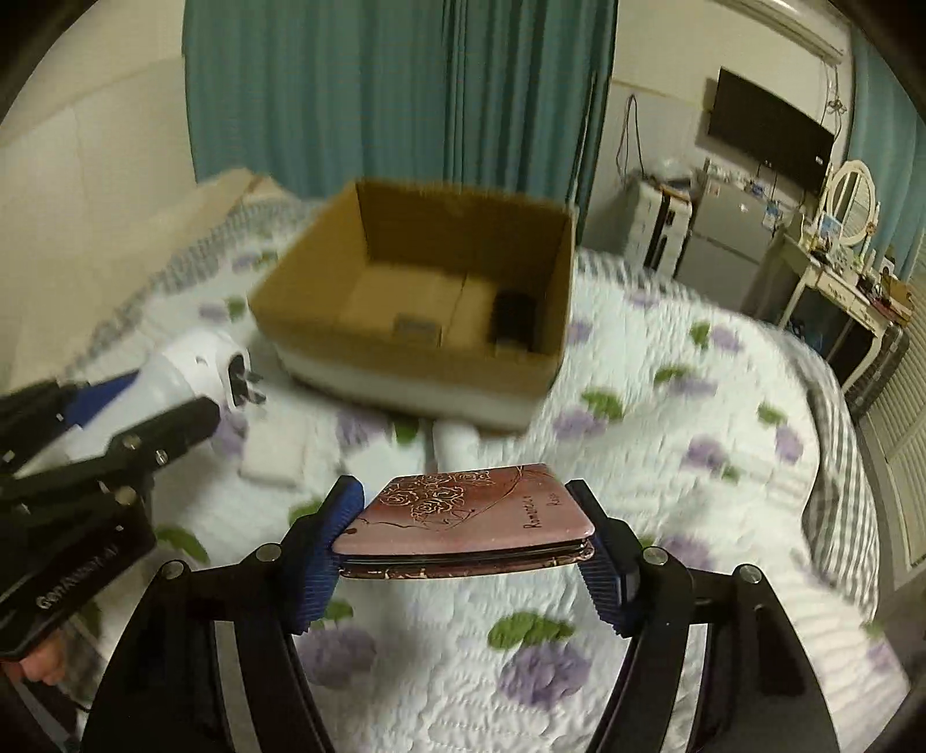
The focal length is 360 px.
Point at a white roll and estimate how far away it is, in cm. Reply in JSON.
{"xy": [455, 438], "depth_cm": 26.2}
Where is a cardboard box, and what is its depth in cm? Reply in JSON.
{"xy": [374, 309], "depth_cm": 35.6}
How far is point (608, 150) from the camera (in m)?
1.514
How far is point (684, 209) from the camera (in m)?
1.200
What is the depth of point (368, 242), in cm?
37.1
